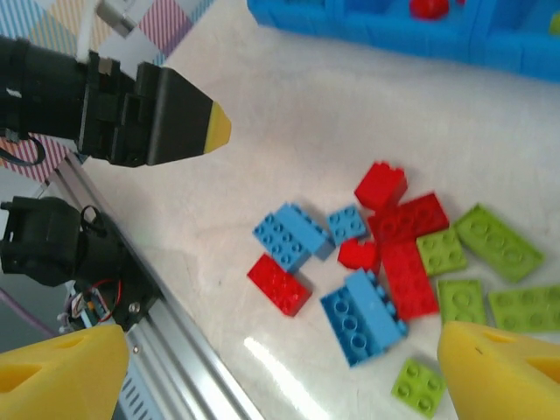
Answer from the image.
Swiping the lime green brick at <481, 231> away from the gripper: left or right, from the camera's view?
=> right
If the lime green brick at <481, 231> had been mistakenly moved to exactly where the large blue brick at <289, 253> is, which way would it need to go back in the image, left or right?
=> right
